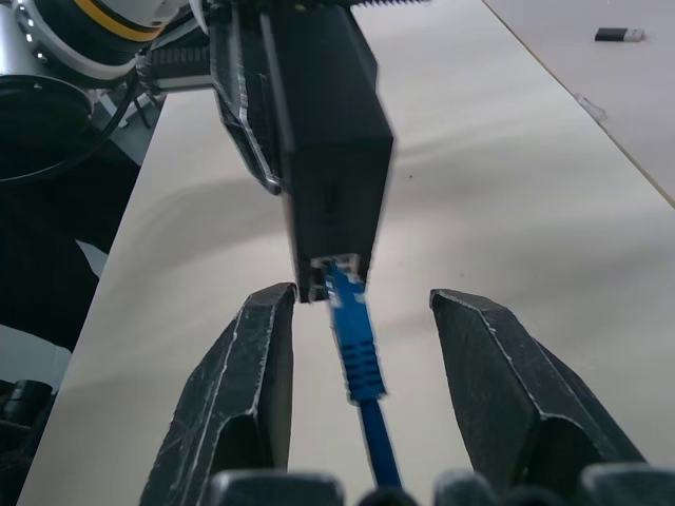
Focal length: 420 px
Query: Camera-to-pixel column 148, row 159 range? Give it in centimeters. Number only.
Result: 41.5
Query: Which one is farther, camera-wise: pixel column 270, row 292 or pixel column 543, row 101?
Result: pixel column 543, row 101
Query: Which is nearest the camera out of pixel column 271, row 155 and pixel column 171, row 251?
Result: pixel column 271, row 155
